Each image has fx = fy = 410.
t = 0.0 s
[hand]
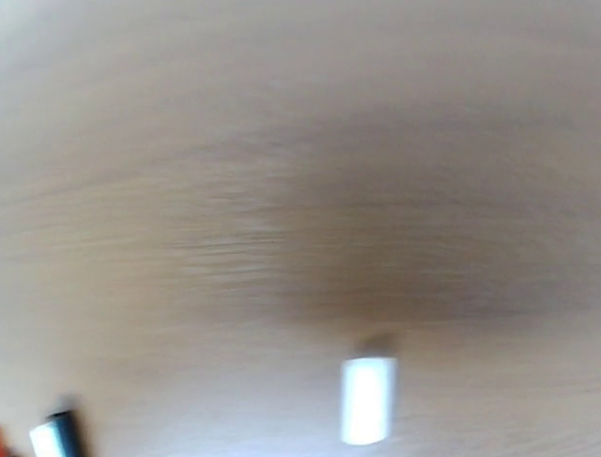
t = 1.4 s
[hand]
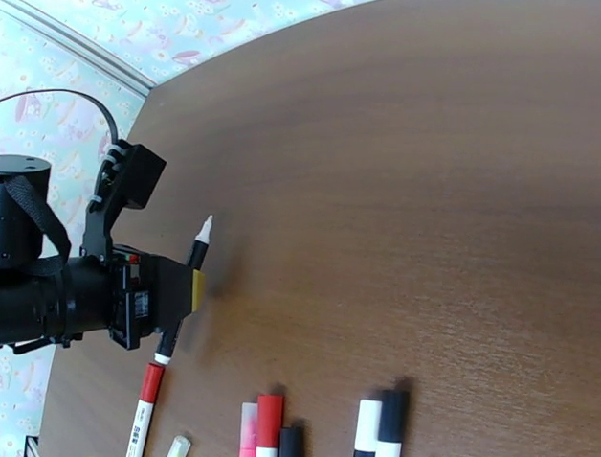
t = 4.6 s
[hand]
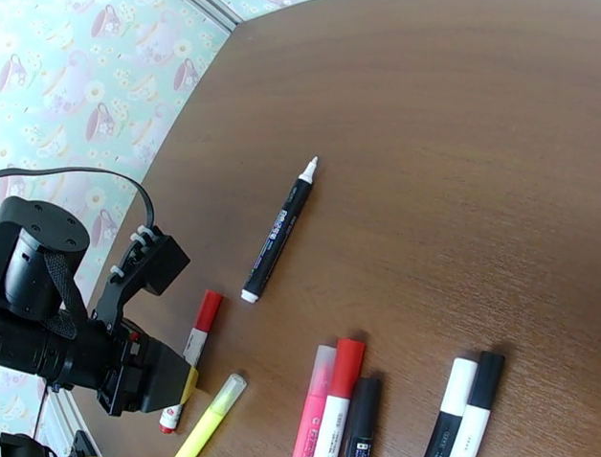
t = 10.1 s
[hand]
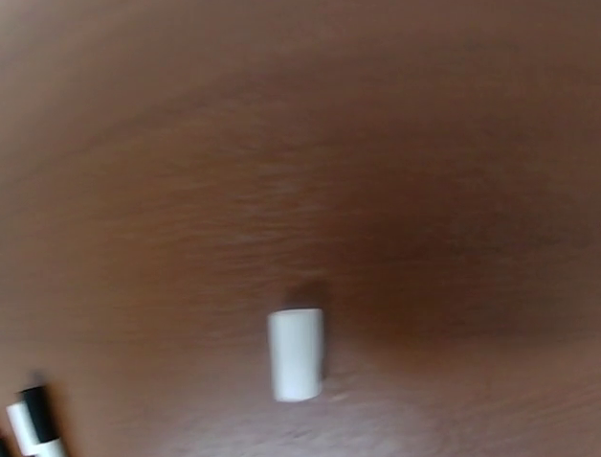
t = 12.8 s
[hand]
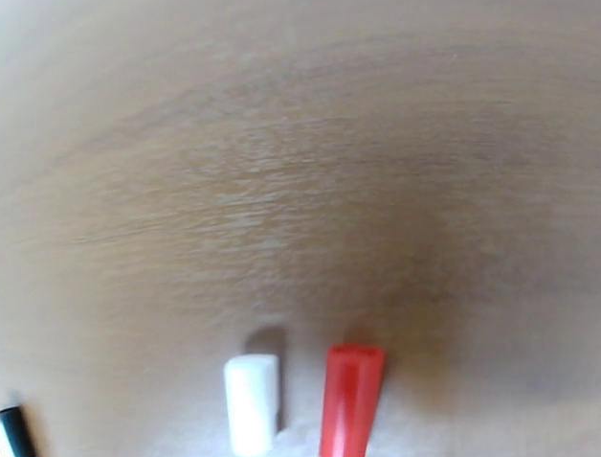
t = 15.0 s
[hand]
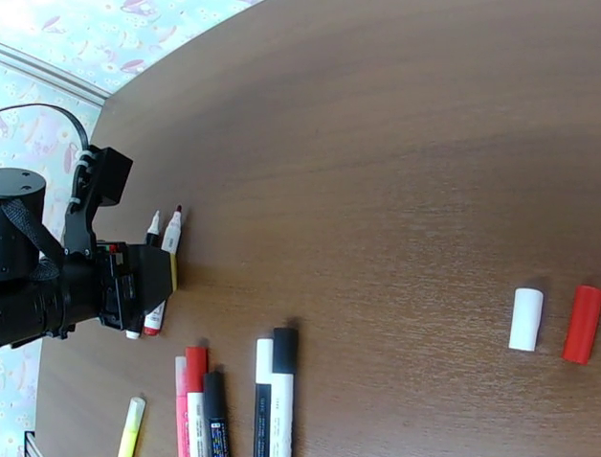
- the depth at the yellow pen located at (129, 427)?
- roughly 34.7 cm
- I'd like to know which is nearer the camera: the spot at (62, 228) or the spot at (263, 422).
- the spot at (263, 422)
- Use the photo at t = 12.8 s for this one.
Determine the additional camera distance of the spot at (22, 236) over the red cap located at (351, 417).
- roughly 5.9 cm
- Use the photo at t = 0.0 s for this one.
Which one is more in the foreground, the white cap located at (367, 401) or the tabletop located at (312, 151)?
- the white cap
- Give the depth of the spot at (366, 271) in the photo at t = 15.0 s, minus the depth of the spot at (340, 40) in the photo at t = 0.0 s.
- 7.9 cm
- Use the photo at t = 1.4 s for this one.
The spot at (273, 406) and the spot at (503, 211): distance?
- roughly 20.5 cm
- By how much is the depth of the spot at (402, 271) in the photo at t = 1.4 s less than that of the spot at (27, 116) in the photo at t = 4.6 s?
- 25.5 cm
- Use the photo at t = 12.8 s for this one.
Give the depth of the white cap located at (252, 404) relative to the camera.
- roughly 12.1 cm
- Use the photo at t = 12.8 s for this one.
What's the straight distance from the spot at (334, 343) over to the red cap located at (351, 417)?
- roughly 2.5 cm
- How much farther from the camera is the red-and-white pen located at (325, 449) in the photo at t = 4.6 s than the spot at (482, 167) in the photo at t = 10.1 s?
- 8.8 cm
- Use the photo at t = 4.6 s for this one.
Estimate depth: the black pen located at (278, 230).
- roughly 34.0 cm
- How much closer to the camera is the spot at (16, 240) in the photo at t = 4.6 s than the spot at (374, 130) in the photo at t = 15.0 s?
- 8.4 cm
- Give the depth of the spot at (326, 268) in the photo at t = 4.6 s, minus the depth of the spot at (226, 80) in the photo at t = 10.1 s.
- 14.3 cm
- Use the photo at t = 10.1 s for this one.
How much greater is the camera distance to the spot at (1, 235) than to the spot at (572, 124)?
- roughly 6.7 cm
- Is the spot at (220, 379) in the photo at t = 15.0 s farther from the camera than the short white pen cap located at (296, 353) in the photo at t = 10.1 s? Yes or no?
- yes
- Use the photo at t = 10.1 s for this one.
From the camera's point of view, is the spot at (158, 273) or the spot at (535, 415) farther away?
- the spot at (158, 273)
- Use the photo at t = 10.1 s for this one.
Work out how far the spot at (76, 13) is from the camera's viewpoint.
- roughly 19.9 cm
